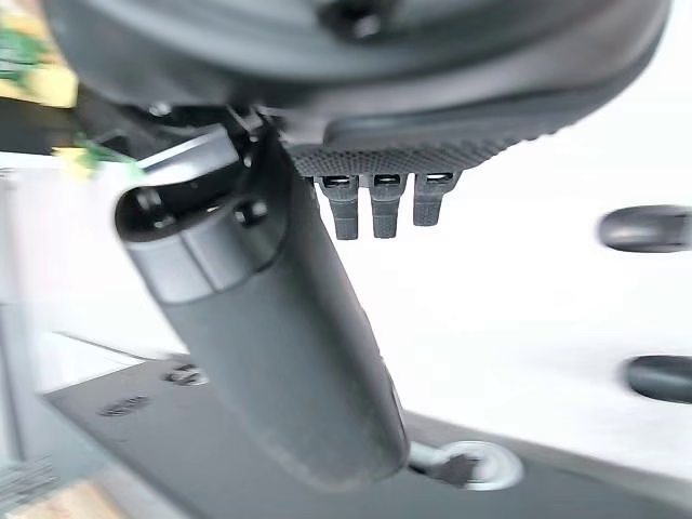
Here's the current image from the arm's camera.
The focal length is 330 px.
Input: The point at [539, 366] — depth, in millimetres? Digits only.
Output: 591
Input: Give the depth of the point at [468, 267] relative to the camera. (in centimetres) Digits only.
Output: 63.6
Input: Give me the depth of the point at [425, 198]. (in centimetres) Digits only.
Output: 14.0
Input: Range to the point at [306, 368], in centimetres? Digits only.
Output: 7.1
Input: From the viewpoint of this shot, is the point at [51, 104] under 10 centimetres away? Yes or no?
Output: no
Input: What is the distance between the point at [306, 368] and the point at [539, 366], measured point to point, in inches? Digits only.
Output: 25.6
